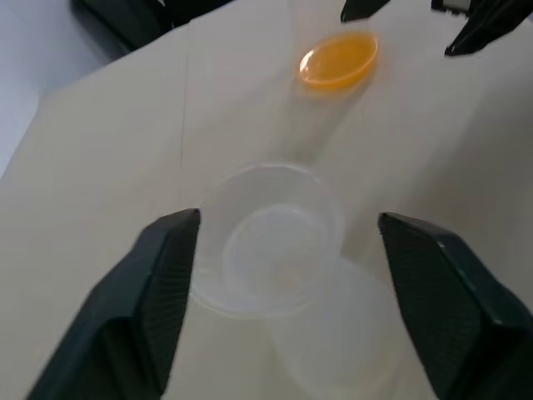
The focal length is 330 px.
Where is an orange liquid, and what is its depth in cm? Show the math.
Location: (337, 60)
Endpoints: (298, 72), (376, 53)
Apparent size = √((376 − 298)² + (72 − 53)²) = 80 px
Real size ≈ 9.2 cm
Depth = focal length × real size ÷ apparent size = 330 × 9.2 ÷ 80 = 37.9 cm
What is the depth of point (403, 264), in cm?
8.7
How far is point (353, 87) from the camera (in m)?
0.360
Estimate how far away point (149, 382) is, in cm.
6.5
